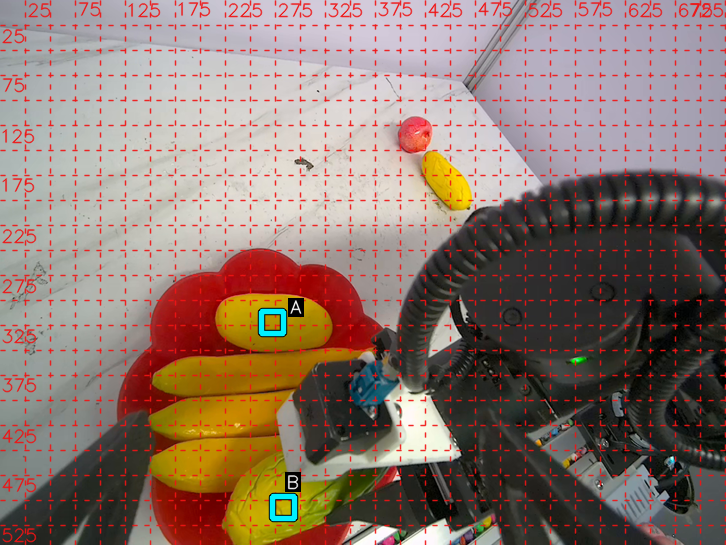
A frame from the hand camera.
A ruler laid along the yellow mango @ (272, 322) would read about 0.12 metres.
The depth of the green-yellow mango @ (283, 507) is 0.21 metres.
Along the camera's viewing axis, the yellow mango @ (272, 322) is 0.32 metres out.
